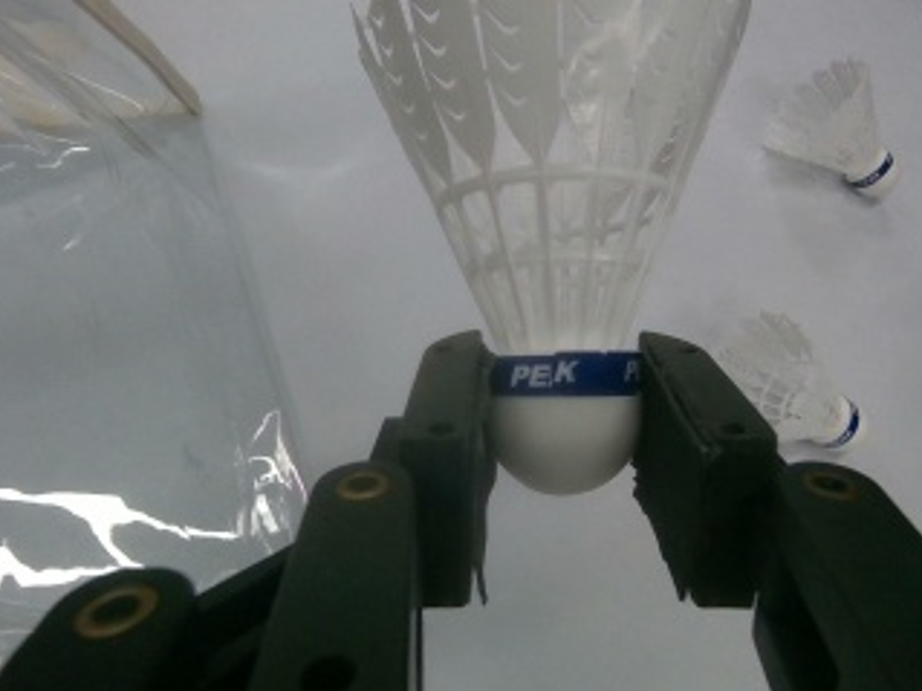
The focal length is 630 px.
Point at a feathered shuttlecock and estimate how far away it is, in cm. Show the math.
Pixel: (767, 357)
Edge pixels: (741, 325), (845, 448)
Apparent size = √((845 − 741)² + (448 − 325)²) = 161 px
Actual size ≈ 7.7 cm
Distance = focal length × actual size / apparent size = 630 × 7.7 / 161 = 30.1 cm
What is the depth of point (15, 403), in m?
0.225
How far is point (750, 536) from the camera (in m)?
0.075
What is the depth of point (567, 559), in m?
0.261
